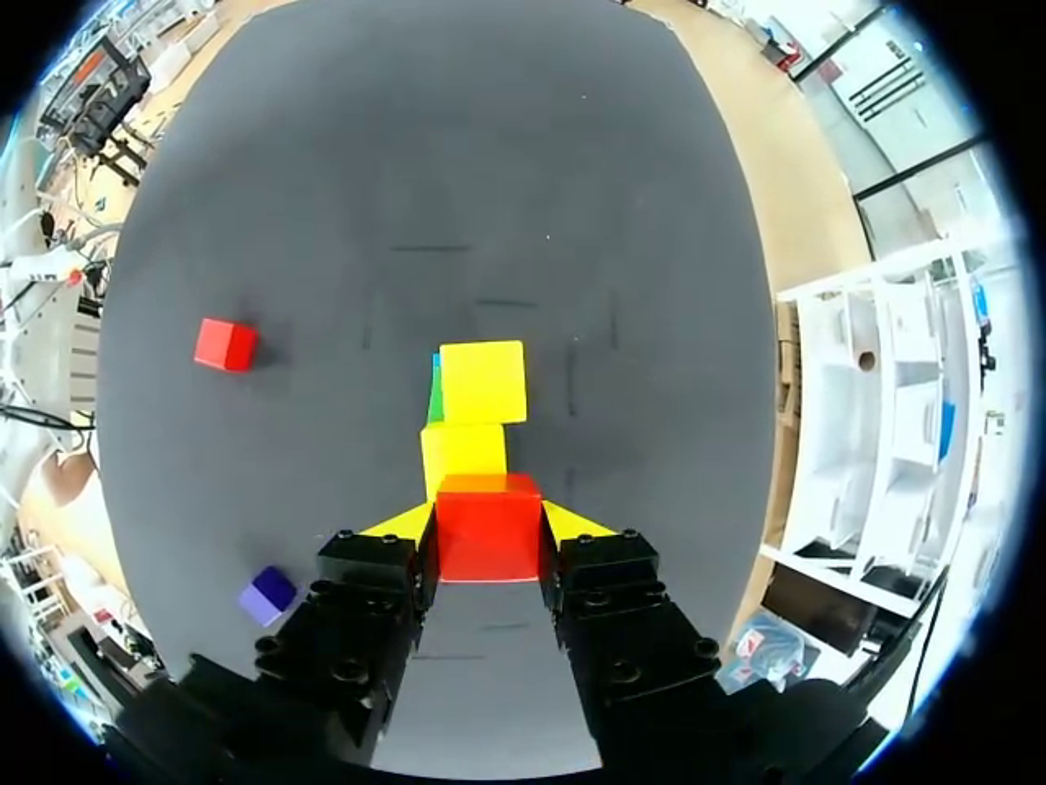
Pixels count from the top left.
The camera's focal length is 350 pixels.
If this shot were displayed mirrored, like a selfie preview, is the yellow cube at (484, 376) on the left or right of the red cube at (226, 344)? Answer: Left.
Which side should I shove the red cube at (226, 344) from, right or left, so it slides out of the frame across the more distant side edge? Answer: Left.
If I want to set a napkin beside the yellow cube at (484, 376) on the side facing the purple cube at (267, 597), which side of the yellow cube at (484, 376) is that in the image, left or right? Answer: Left.
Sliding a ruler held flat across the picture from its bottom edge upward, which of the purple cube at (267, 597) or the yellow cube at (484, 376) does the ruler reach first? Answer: The purple cube.
